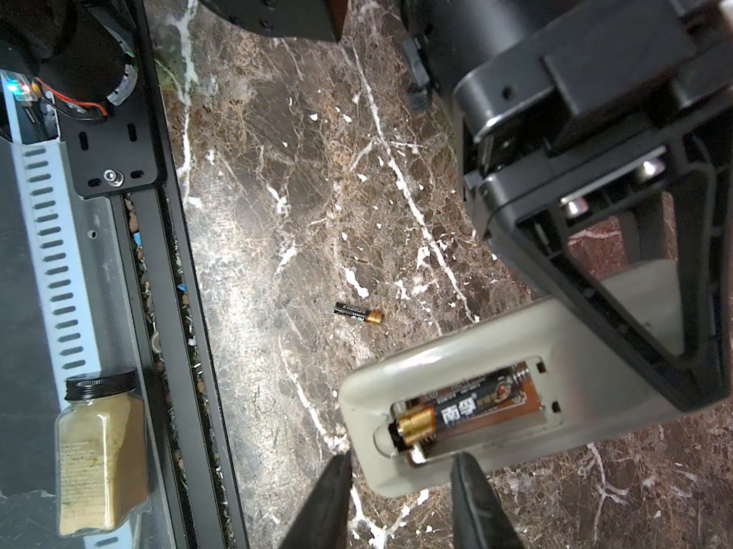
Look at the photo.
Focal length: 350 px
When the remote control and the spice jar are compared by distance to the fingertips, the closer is the remote control.
